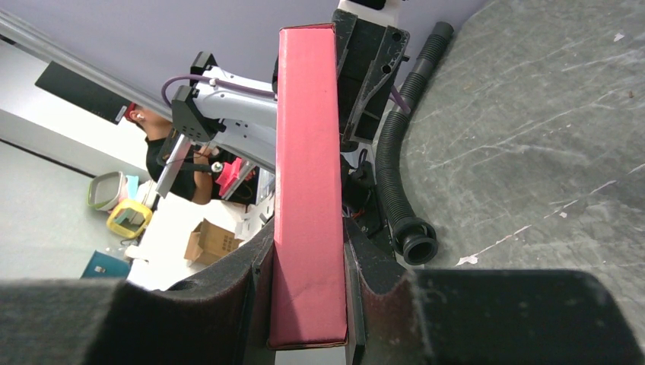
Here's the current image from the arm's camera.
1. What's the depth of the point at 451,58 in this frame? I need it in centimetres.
71.0
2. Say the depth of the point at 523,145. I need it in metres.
0.478
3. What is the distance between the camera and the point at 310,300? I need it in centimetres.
10.5
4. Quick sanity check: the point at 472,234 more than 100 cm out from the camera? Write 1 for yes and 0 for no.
0
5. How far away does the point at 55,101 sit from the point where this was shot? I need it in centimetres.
276.3
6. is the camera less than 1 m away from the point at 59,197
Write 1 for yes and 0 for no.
0
